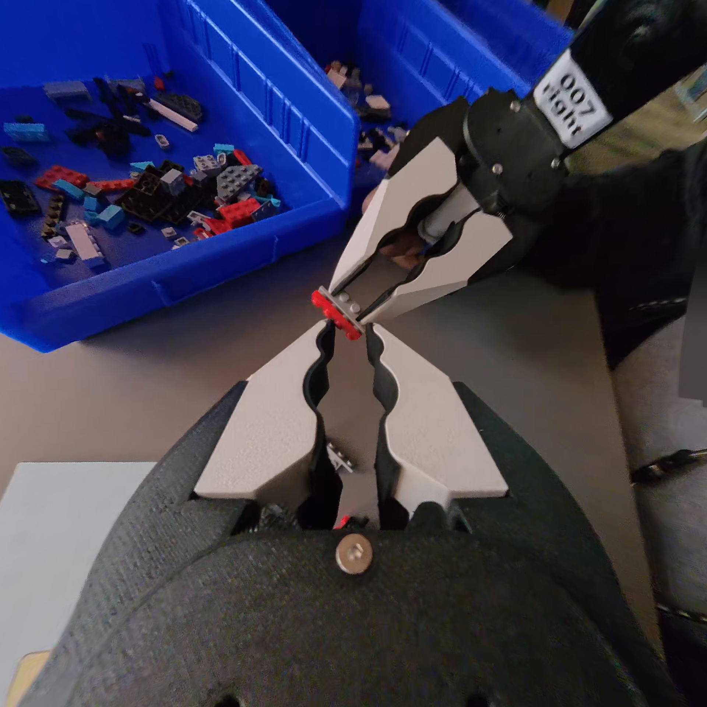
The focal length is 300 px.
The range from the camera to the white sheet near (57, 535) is 144 mm.
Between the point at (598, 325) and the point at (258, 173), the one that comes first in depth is the point at (258, 173).
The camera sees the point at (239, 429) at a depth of 78 mm.
